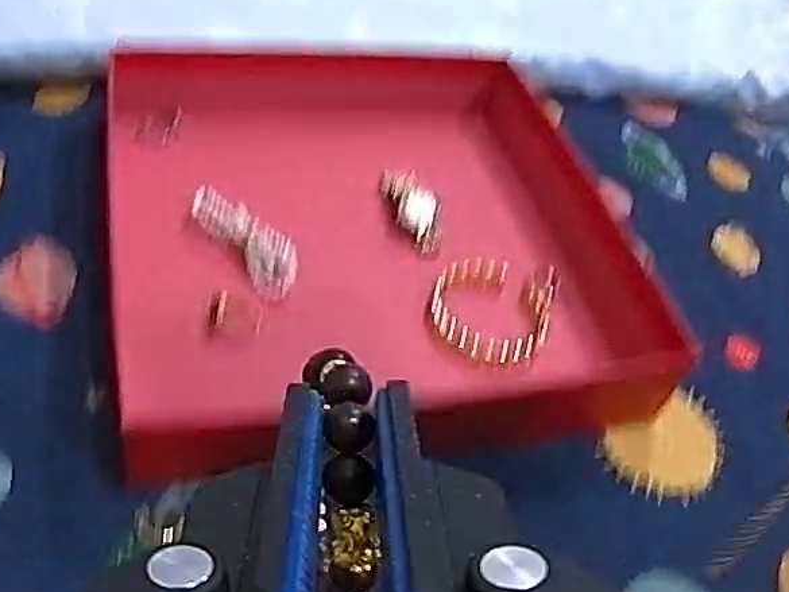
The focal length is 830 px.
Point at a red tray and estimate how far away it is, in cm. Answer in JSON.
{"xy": [296, 134], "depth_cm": 48.3}
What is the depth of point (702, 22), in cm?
65.9
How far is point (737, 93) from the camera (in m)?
0.609
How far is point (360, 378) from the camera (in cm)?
13.1
